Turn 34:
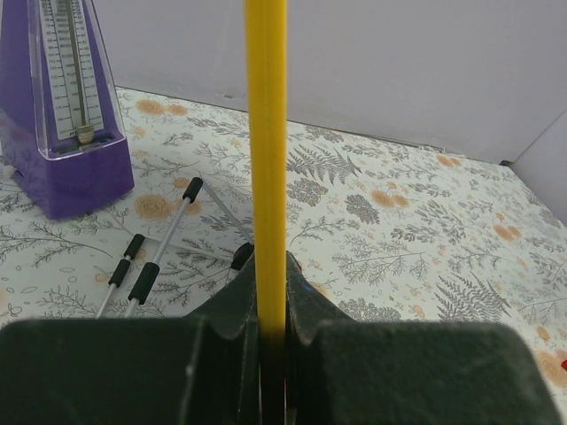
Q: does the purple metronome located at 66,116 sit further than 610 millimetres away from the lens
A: No
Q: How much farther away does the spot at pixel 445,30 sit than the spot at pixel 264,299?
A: 529 millimetres
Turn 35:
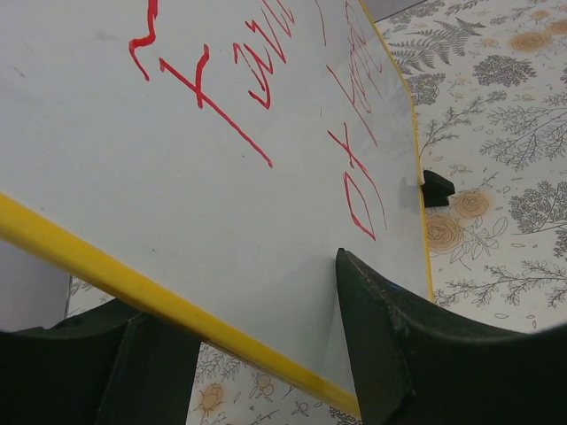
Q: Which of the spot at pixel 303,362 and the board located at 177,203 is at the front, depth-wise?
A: The board located at 177,203
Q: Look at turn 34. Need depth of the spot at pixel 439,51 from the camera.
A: 638 millimetres
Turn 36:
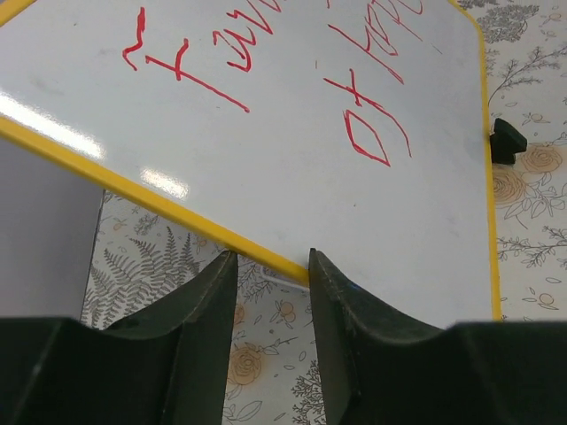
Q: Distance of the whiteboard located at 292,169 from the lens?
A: 162 millimetres
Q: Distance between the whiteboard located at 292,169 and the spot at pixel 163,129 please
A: 59 millimetres
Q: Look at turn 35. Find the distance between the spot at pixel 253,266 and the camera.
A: 109 millimetres
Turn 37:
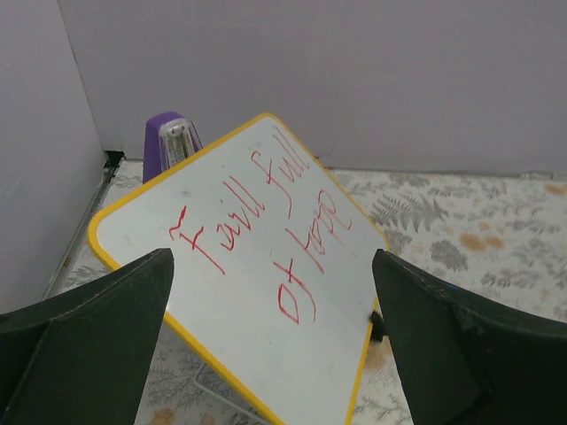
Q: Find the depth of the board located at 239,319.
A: 291 millimetres
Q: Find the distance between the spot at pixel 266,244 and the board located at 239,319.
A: 92 millimetres
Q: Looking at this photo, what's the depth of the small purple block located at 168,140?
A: 367 millimetres
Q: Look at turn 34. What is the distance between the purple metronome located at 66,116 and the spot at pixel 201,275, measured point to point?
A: 190 millimetres
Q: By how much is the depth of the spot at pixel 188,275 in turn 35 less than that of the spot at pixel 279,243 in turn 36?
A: 57 millimetres
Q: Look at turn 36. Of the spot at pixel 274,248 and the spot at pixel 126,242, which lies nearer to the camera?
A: The spot at pixel 274,248
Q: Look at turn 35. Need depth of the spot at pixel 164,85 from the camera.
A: 101 millimetres
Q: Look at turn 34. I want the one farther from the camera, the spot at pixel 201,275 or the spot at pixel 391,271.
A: The spot at pixel 391,271
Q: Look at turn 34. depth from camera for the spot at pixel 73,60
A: 283 millimetres
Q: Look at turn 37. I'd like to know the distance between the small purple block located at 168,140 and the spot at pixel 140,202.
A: 106 millimetres
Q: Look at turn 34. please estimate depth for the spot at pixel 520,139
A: 864 millimetres
